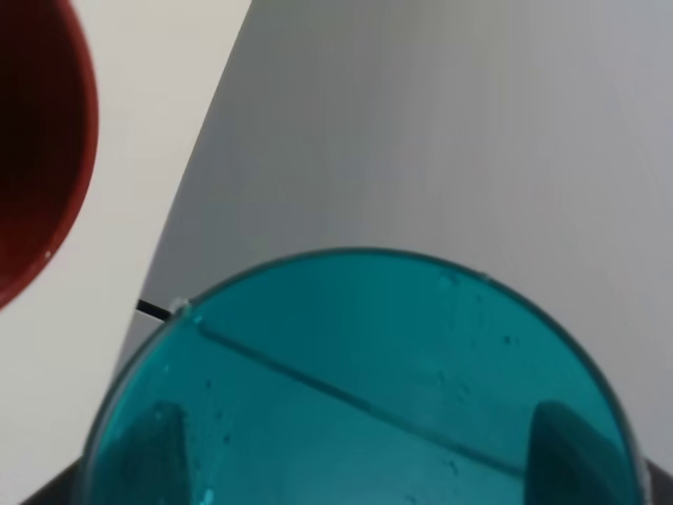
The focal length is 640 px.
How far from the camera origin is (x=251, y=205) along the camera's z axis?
1.362ft

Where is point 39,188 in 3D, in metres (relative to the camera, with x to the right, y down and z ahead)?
(-0.070, -0.015, 0.152)

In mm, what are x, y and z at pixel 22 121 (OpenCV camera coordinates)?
(-77, -32, 158)

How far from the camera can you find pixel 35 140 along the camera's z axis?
15.6 cm

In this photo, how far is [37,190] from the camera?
15.2 cm

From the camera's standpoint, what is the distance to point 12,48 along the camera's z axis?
152mm

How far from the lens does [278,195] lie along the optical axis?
410mm

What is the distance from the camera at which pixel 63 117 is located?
0.494 ft

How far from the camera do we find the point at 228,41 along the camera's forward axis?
29.7 centimetres

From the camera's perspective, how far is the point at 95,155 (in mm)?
149

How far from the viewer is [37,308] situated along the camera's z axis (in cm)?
25.8
